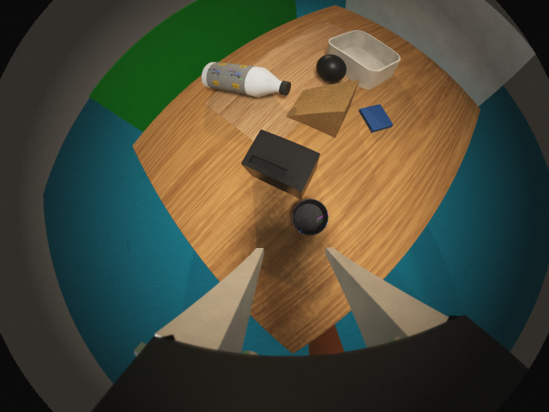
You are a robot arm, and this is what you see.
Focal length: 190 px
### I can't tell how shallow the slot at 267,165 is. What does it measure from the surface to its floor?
approximately 0.005 meters

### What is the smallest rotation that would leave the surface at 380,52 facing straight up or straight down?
approximately 90°

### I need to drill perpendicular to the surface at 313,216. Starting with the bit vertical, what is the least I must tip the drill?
approximately 0°

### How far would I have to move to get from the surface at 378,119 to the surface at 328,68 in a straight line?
approximately 0.147 meters

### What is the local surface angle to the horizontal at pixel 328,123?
approximately 90°

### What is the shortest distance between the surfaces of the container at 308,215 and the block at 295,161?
approximately 0.009 meters

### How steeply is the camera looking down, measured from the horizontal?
approximately 80°

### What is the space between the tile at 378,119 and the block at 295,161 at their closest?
approximately 0.143 meters

